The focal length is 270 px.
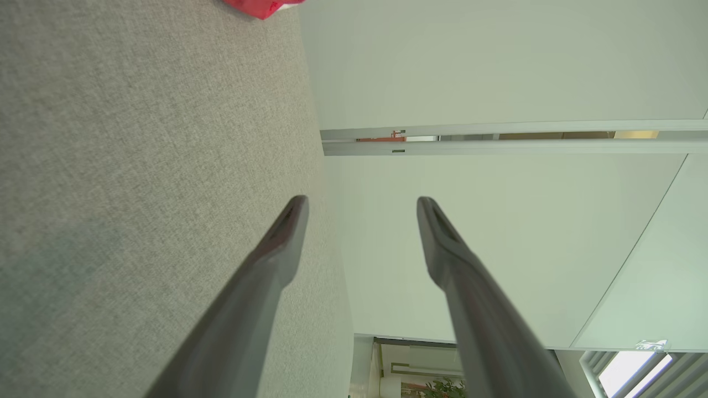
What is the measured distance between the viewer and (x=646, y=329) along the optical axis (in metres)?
1.033

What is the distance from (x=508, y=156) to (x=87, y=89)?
803 millimetres

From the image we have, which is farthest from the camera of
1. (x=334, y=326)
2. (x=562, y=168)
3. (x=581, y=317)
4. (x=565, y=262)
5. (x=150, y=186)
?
(x=581, y=317)

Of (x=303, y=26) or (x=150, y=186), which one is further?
(x=303, y=26)

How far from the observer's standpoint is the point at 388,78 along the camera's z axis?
2.149ft

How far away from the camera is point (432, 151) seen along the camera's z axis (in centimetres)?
73.8

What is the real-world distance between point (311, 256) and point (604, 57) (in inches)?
29.22

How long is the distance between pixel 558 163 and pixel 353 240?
65.0 centimetres

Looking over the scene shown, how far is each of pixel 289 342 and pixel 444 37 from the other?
2.121ft

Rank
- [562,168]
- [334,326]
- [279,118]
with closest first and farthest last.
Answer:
[279,118] < [334,326] < [562,168]

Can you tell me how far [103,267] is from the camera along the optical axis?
117 mm

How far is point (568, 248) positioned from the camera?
85.3 centimetres

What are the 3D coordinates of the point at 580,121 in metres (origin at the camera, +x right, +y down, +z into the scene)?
(0.556, -0.170, 0.645)

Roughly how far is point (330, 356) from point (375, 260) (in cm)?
56.5

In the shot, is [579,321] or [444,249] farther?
[579,321]

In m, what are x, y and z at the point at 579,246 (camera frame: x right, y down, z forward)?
(0.721, 0.177, 0.842)

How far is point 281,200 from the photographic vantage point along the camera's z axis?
27.0cm

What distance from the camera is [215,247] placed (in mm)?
182

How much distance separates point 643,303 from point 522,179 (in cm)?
78.8

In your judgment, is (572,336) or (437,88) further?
(572,336)

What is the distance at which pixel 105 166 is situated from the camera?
0.117 metres

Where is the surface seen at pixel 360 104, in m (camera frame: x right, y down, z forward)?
(0.018, -0.225, 0.700)

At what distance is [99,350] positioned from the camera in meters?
0.116
